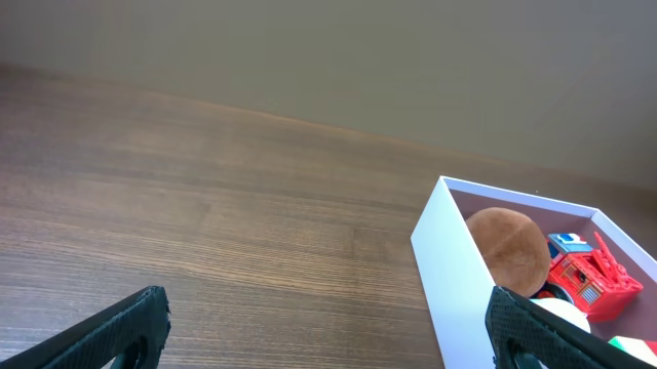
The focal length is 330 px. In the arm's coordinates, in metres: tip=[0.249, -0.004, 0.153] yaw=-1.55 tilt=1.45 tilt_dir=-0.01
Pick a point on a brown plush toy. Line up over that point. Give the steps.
Brown plush toy: at (507, 235)
Spot straight below the gripper: below the image
Offset right in the image ≈ 0.196 m
Offset up in the image ≈ 0.178 m
Image right, in the arm's axes = (cos(yaw), sin(yaw)) = (cos(-1.55), sin(-1.55)) = (0.021, -1.000)
Image up, in the arm's axes = (-sin(yaw), cos(yaw)) = (1.000, 0.021)
Move = offset right * image right + offset up * image up = 0.196 * (0.021, -1.000) + 0.178 * (1.000, 0.021) = (0.182, -0.192) m
Goal = tip + move = (0.249, -0.004) + (0.182, -0.192) = (0.431, -0.196) m
Distance to move = sqrt(0.182^2 + (-0.192)^2) = 0.265 m
Already lined up (within 0.02 m)? 0.265 >= 0.02, so no
